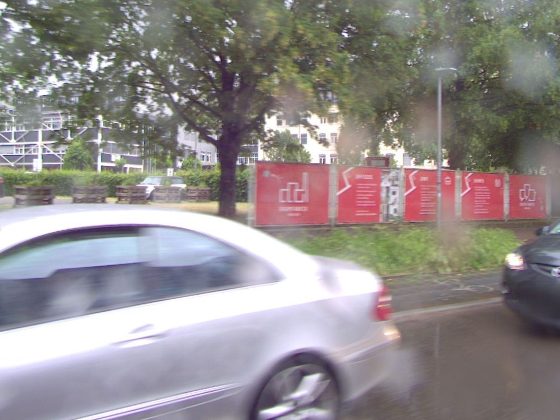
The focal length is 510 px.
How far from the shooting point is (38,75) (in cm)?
1601

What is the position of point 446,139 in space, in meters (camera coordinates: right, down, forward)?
(5.72, -2.39, 18.61)

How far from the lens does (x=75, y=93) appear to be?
1596cm

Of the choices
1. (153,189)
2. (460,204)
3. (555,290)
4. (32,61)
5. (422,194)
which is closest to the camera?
(555,290)

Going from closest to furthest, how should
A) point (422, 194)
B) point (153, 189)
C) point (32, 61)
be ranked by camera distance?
point (32, 61) < point (422, 194) < point (153, 189)

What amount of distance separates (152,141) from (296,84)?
10.3 metres

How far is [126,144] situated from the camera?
60.5 feet

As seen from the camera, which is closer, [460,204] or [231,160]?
[231,160]

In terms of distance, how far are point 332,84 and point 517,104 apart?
40.1 ft

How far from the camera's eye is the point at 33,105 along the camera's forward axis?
1708 cm

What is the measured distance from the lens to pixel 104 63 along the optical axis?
17945 mm

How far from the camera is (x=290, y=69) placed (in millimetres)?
9649

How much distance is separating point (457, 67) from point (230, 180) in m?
8.32

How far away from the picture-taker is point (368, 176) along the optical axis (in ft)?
46.7

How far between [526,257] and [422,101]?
1744cm

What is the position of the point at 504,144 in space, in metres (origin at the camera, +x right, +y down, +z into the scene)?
(9.49, -2.74, 23.29)

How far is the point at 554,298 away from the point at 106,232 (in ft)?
16.1

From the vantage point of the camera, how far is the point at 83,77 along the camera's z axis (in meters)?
16.0

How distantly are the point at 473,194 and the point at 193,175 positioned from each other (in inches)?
723

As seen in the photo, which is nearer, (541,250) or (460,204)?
(541,250)

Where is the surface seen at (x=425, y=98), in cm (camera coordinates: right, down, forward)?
(606, -458, 2238)

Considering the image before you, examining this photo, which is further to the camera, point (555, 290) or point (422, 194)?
point (422, 194)

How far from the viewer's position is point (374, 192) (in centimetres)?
1445
